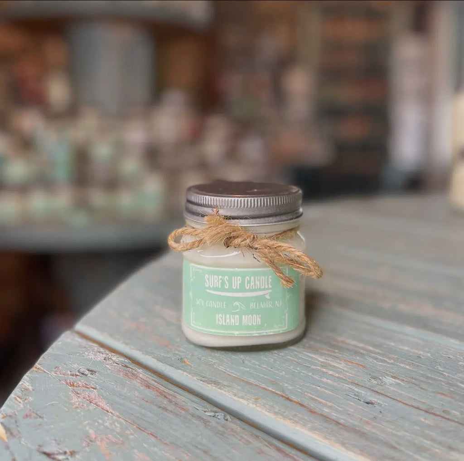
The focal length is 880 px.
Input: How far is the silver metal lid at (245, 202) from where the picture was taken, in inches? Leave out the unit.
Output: 20.7
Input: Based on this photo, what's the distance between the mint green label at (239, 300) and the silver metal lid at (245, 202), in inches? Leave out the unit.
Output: 2.3
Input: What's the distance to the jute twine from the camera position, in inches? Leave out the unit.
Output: 20.5
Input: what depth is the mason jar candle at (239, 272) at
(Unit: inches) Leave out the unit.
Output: 20.9
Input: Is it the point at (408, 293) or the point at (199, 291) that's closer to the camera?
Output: point at (199, 291)
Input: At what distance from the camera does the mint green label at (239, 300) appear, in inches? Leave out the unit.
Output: 20.9
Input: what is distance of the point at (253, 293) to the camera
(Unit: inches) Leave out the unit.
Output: 20.9
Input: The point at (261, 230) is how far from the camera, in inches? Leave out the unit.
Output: 20.9
